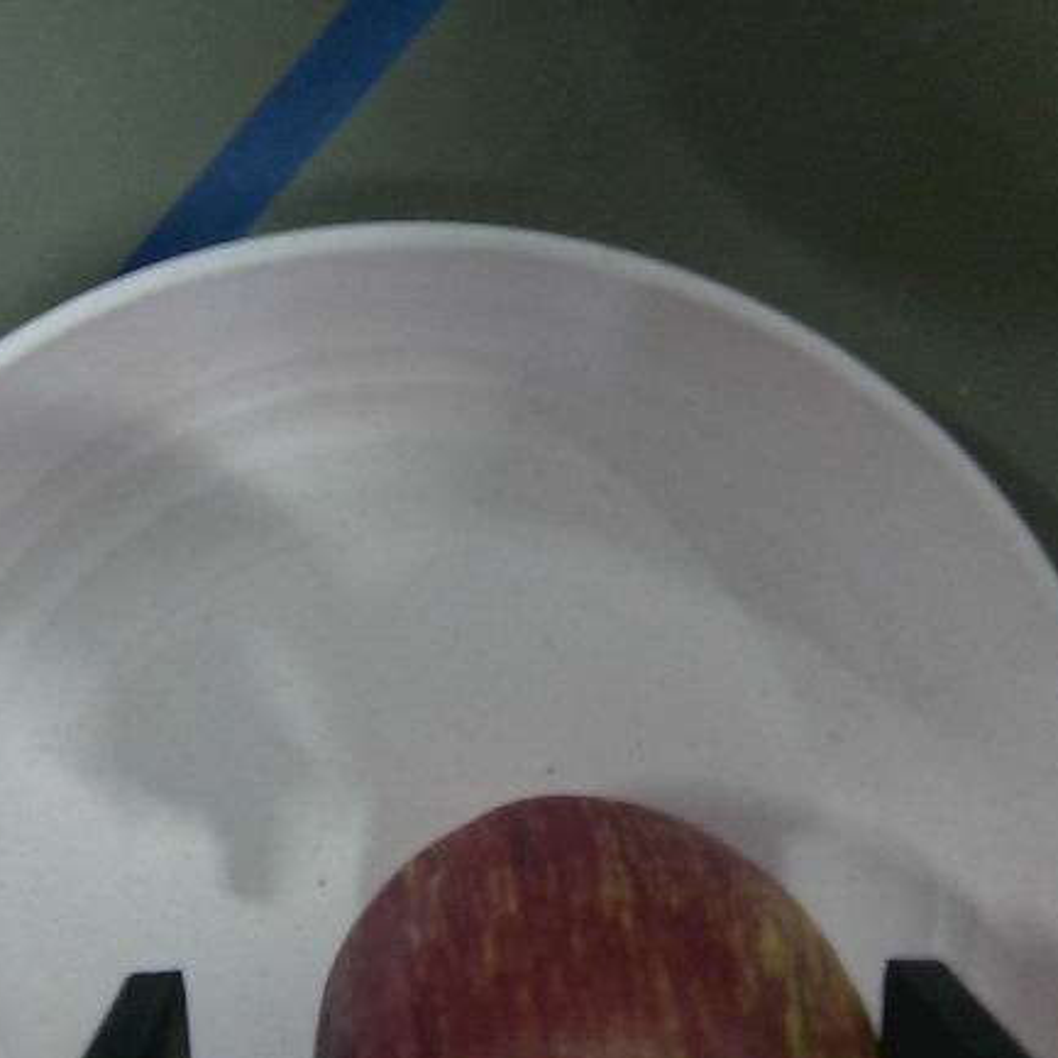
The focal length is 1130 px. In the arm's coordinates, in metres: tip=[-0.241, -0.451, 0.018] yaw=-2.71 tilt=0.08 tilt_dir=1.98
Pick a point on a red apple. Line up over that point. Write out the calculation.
Red apple: pixel (602, 1003)
Going straight down, the gripper lands at: (515, 936)
Offset right in the image ≈ 0.006 m
Offset up in the image ≈ 0.019 m, ignoring height (the point only appears below the landing spot because of the viewpoint)
Image right, in the arm's axes = (cos(yaw), sin(yaw)) = (cos(-2.71), sin(-2.71)) = (-0.908, -0.418)
Image up, in the arm's axes = (-sin(yaw), cos(yaw)) = (0.418, -0.908)
Move = offset right * image right + offset up * image up = 0.006 * (-0.908, -0.418) + 0.019 * (0.418, -0.908) = (0.002, -0.020) m
Target = tip + move = (-0.241, -0.451) + (0.002, -0.020) = (-0.239, -0.471) m
Length of the move = sqrt(0.002^2 + (-0.020)^2) = 0.02010 m
Lined up before the move (within 0.02 m)? 0.02010 >= 0.02, so no
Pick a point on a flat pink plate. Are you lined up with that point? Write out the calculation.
Flat pink plate: pixel (382, 536)
Going straight down, the gripper lands at: (515, 936)
Offset right in the image ≈ -0.019 m
Offset up in the image ≈ 0.063 m
Image right, in the arm's axes = (cos(yaw), sin(yaw)) = (cos(-2.71), sin(-2.71)) = (-0.908, -0.418)
Image up, in the arm's axes = (-sin(yaw), cos(yaw)) = (0.418, -0.908)
Move = offset right * image right + offset up * image up = -0.019 * (-0.908, -0.418) + 0.063 * (0.418, -0.908) = (0.044, -0.049) m
Target = tip + move = (-0.241, -0.451) + (0.044, -0.049) = (-0.197, -0.500) m
Length of the move = sqrt(0.044^2 + (-0.049)^2) = 0.066 m
Lined up (within 0.02 m)? 0.066 >= 0.02, so no
